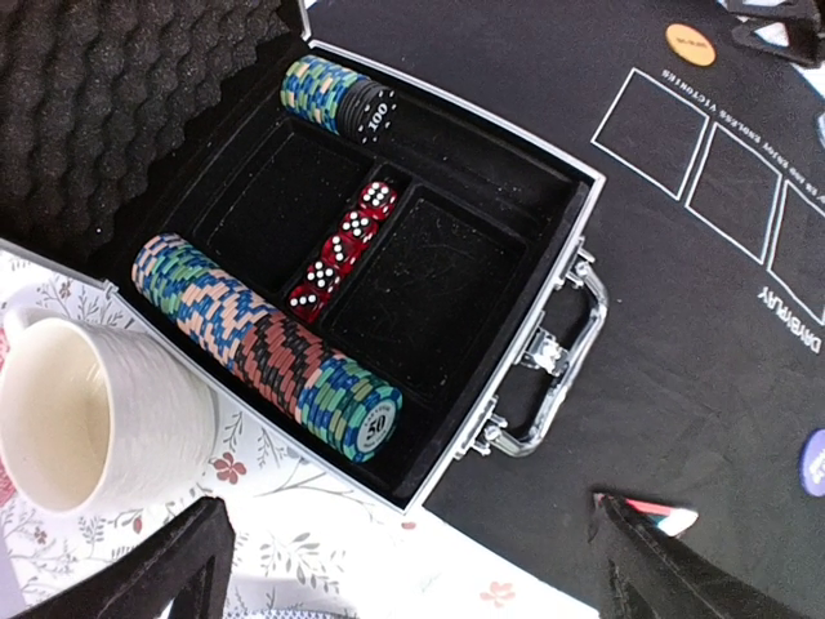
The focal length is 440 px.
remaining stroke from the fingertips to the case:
14.6 cm
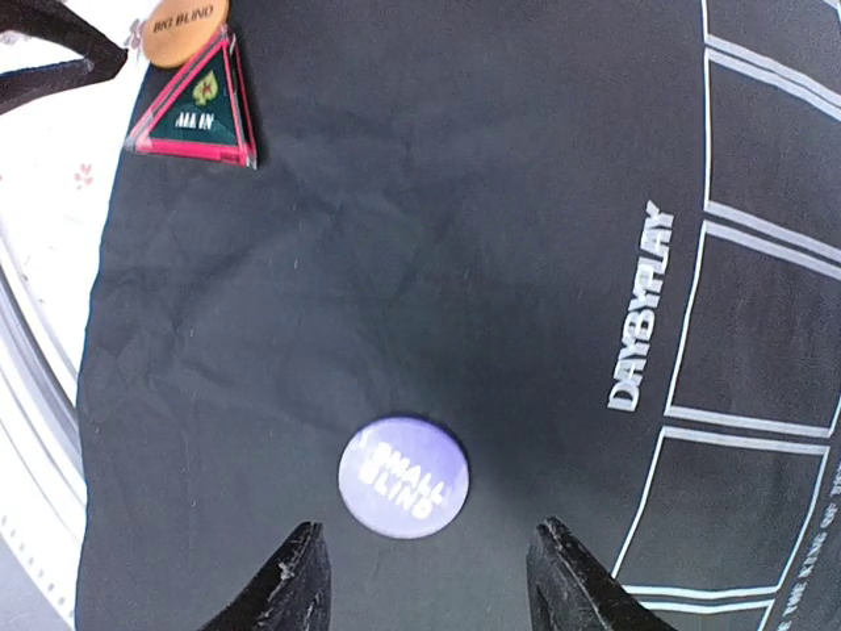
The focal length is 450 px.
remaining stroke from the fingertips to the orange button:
13.6 cm
